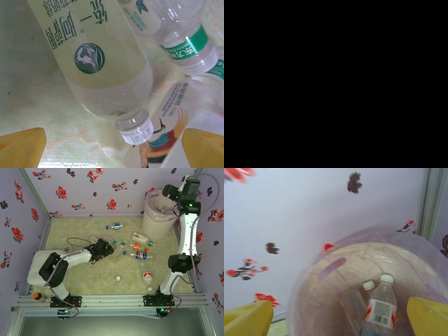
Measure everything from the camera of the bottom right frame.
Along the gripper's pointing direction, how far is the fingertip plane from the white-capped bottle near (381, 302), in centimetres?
16.1
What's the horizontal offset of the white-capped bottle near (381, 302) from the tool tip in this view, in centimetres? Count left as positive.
-9.9
